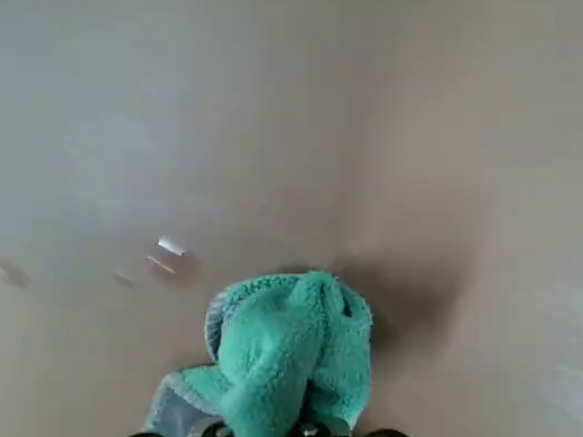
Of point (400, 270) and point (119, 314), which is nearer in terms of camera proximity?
point (400, 270)

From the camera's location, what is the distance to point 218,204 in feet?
0.502

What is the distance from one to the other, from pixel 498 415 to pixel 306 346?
0.072 m

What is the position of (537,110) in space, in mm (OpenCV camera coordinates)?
(63, -28, 110)

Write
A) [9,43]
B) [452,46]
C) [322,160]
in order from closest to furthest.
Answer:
[452,46] → [322,160] → [9,43]

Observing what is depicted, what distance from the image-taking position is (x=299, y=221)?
0.470ft

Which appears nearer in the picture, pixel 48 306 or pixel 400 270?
pixel 400 270

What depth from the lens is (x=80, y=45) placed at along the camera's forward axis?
15.6cm

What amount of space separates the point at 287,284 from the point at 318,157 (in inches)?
1.62

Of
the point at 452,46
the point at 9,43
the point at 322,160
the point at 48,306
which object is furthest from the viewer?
the point at 48,306

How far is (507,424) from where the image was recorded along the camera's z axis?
13.5 centimetres

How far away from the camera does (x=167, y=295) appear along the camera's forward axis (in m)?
0.173

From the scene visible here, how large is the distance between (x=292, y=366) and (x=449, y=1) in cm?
10.2

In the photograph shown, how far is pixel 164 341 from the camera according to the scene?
0.592 ft

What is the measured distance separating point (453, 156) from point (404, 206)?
20 millimetres

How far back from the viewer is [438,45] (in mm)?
115

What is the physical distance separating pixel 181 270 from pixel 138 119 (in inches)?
2.25

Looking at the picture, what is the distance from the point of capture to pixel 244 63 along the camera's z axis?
13.6 centimetres

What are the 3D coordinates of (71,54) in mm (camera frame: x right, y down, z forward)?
(-78, -58, 159)

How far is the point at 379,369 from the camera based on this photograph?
0.482 feet

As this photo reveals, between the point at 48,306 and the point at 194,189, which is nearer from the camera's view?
the point at 194,189

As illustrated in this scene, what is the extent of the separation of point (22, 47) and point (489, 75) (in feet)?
0.533

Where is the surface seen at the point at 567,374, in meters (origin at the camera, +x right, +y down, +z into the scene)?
(0.082, 0.047, 0.124)
